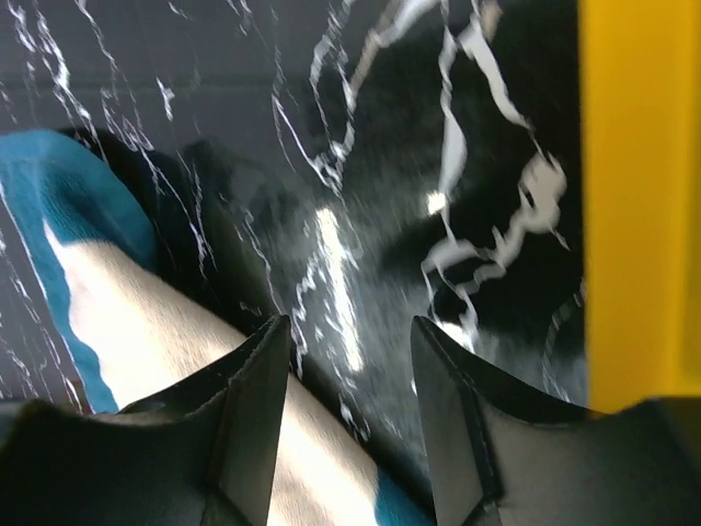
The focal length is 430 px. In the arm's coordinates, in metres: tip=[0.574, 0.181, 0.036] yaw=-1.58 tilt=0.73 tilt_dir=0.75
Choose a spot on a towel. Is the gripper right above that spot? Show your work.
Towel: at (135, 334)
Spot straight below the gripper: (379, 301)
Error right in the image ~ -0.105 m
Error up in the image ~ -0.027 m
Image right, in the arm's axes = (cos(yaw), sin(yaw)) = (cos(-1.58), sin(-1.58)) = (-0.009, -1.000)
Image up, in the arm's axes = (-sin(yaw), cos(yaw)) = (1.000, -0.009)
Move = error right * image right + error up * image up = -0.105 * (-0.009, -1.000) + (-0.027) * (1.000, -0.009) = (-0.026, 0.105) m
New position = tip + move = (0.574, 0.181) + (-0.026, 0.105) = (0.548, 0.286) m
Distance to move = sqrt((-0.026)**2 + 0.105**2) = 0.108 m
Lined up (within 0.02 m)? 0.108 >= 0.02, so no
